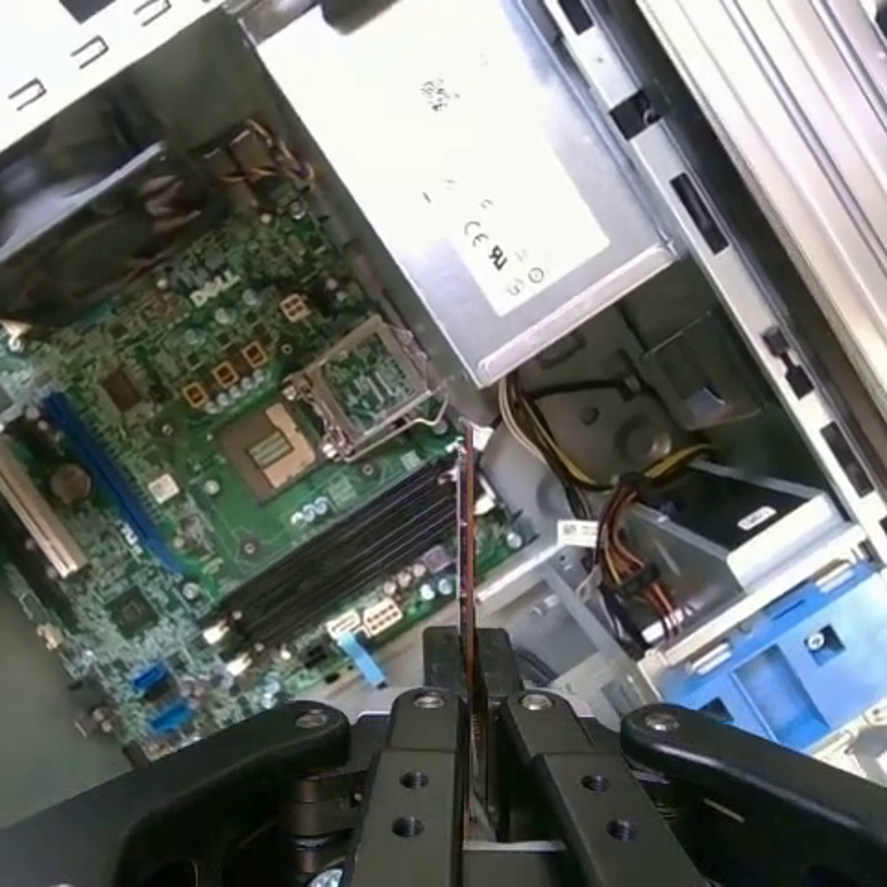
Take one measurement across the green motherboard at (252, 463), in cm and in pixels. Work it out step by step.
Physical size ≈ 24.8 cm
Endpoints: (26, 612), (418, 355)
Size in pixels = sqrt((418 - 26)^2 + (612 - 355)^2) = 469 px
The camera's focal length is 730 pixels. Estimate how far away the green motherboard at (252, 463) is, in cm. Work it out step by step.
Distance from the camera = focal length * physical size / size in pixels = 730 * 24.8 / 469 = 38.6 cm
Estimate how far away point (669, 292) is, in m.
0.279
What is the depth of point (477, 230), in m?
0.232
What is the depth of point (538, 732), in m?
0.107
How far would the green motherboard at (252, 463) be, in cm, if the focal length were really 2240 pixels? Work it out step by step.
Distance from the camera = focal length * physical size / size in pixels = 2240 * 24.8 / 469 = 118.4 cm
